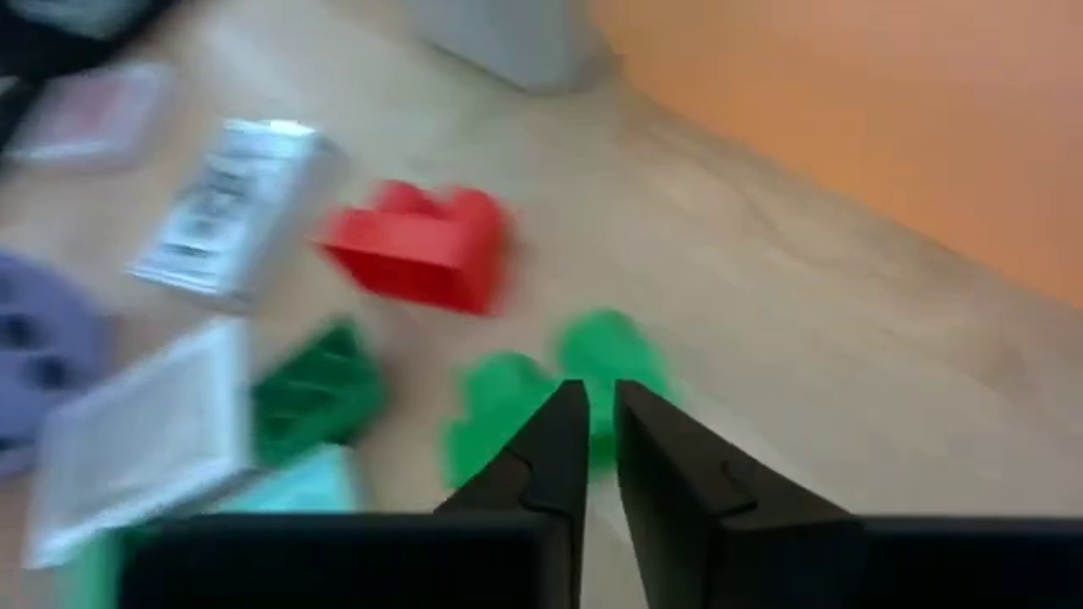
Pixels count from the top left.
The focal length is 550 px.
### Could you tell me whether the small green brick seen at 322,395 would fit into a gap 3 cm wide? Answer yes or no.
no

